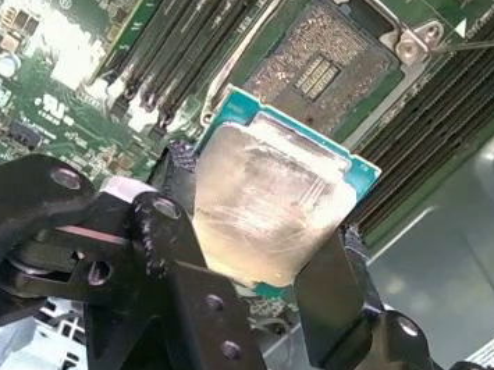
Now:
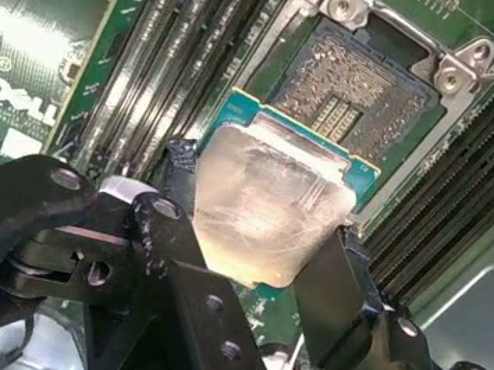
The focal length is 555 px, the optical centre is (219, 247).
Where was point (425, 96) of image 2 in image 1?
[388, 61]
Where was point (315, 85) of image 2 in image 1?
[306, 44]
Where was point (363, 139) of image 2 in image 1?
[339, 92]
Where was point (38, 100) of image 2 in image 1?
[87, 35]
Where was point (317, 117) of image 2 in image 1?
[305, 71]
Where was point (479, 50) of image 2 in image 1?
[431, 30]
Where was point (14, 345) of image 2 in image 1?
hidden
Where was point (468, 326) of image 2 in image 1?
[409, 252]
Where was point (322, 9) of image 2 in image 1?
out of view
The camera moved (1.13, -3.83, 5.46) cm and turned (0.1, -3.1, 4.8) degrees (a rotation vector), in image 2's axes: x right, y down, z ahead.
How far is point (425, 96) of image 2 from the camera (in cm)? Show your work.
In image 1: (388, 61)
Lens distortion: small
Without the rotation = (388, 61) rotated by (-0.1, 3.1, -4.8) degrees = (405, 44)
Shift in y = 44 - 96 = -52 px
Pixels from centre = 44 - 247 = -203 px
Depth = (focal length · move down - pixels from centre · move ahead) / shift = (555 · (-3.83) - (-203) · 5.46) / (-52) = (-2125.65 - (-1108.38)) / (-52) = -1017.27 / (-52) = 19.6 cm
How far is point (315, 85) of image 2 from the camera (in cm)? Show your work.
In image 1: (306, 44)
Lens distortion: small
Without the rotation = (306, 44) rotated by (-0.1, 3.1, -4.8) degrees = (319, 35)
Shift in y = 35 - 85 = -50 px
Pixels from centre = 35 - 247 = -212 px
Depth = (focal length · move down - pixels from centre · move ahead) / shift = (555 · (-3.83) - (-212) · 5.46) / (-50) = (-2125.65 - (-1157.52)) / (-50) = -968.13 / (-50) = 19.4 cm
